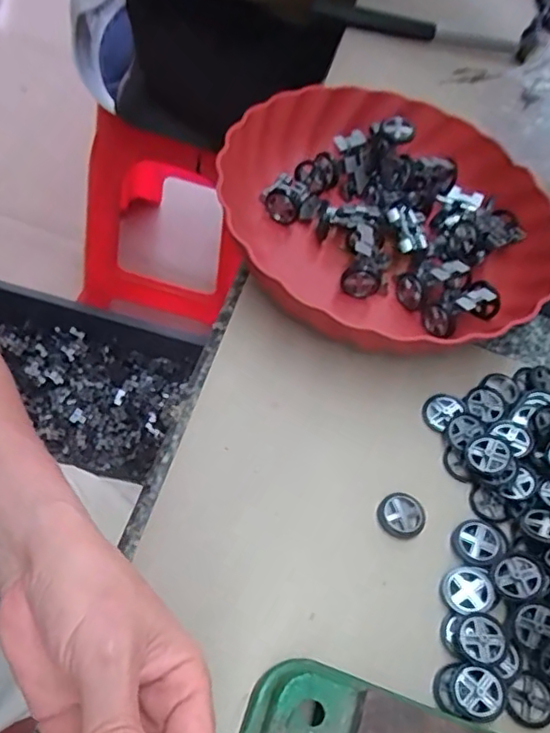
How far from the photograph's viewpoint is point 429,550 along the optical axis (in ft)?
1.115

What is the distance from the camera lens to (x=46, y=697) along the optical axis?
0.213 metres

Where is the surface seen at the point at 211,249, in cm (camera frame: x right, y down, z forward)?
(-15.3, -25.9, 141.9)

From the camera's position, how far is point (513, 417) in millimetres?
399

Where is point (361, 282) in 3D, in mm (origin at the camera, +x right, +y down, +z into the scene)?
(59, -54, 426)

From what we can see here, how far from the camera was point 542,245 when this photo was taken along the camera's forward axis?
0.467 metres

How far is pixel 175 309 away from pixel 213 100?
443mm

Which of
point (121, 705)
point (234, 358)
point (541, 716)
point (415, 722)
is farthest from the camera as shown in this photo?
point (234, 358)

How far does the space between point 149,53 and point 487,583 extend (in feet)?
2.594

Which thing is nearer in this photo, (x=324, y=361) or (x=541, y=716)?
(x=541, y=716)

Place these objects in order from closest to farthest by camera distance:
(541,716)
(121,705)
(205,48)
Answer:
(121,705), (541,716), (205,48)

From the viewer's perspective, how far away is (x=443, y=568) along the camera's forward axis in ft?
1.093

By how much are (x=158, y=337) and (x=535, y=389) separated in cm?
83.6

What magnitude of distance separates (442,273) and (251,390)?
15.9 cm

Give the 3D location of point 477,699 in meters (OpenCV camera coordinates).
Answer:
(0.104, 0.173, 0.291)

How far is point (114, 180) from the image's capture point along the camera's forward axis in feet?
3.511

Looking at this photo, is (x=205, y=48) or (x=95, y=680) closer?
(x=95, y=680)

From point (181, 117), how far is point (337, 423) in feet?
2.075

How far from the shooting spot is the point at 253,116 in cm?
45.3

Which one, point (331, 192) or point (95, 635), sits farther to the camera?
point (331, 192)

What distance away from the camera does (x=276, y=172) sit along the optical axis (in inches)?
19.31

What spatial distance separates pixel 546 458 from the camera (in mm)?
372

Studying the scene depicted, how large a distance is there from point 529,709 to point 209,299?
91.6 centimetres
